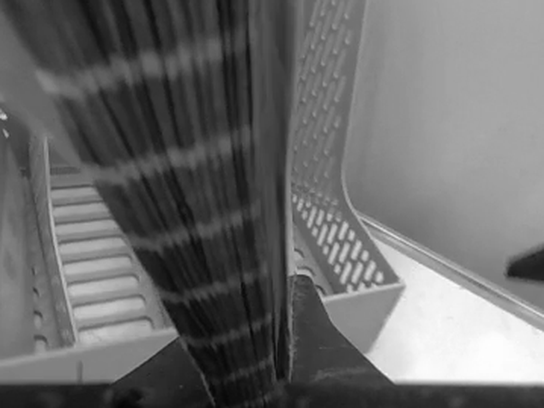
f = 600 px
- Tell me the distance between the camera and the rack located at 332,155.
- 53 cm
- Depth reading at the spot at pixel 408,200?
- 67 cm
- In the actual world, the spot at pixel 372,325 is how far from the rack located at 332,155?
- 15 cm
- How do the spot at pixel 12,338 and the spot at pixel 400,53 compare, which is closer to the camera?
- the spot at pixel 12,338
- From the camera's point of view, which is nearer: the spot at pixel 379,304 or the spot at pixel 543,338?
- the spot at pixel 379,304
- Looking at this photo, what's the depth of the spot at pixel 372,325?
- 48 cm
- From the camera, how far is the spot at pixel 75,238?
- 52 cm
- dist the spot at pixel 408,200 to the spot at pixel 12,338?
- 44 cm
